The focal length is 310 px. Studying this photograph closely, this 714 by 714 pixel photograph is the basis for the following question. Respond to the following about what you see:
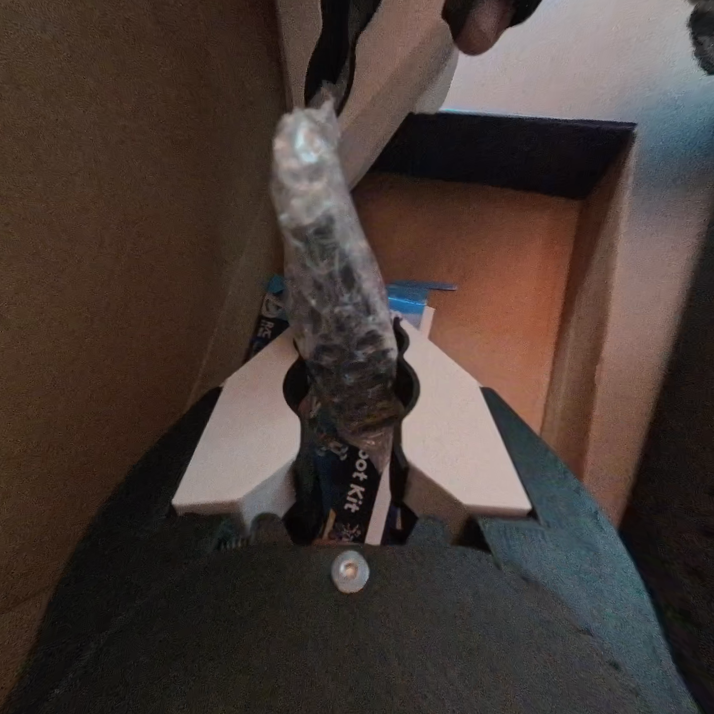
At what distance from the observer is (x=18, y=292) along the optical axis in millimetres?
103

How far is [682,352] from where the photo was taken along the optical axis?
0.199 m

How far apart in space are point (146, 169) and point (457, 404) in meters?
0.164

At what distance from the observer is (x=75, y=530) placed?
14.7cm

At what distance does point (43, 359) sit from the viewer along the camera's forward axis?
116 mm

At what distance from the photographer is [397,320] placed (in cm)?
13.4

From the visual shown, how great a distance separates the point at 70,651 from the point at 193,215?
0.596 feet

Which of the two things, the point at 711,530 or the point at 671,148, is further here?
the point at 671,148

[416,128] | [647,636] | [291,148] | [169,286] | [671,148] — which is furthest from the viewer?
[671,148]

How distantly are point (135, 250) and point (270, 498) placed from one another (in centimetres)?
13.7

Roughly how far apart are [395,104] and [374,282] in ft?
0.224

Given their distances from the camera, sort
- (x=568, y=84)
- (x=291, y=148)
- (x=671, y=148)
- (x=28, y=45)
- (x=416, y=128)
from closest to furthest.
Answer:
1. (x=291, y=148)
2. (x=28, y=45)
3. (x=416, y=128)
4. (x=671, y=148)
5. (x=568, y=84)

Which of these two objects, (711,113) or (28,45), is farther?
(711,113)

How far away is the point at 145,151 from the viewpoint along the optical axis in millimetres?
135

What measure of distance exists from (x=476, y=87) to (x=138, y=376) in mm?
358

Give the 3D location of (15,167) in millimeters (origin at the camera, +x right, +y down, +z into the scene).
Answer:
(-105, -59, 94)

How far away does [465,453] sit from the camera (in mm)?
73

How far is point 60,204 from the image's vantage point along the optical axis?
0.108 meters

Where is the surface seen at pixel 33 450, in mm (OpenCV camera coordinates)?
(-127, 37, 120)

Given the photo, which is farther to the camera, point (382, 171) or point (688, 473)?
point (382, 171)

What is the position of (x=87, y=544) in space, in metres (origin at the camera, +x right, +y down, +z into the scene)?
(-0.049, 0.034, 0.056)

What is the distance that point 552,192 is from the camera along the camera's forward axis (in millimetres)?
243
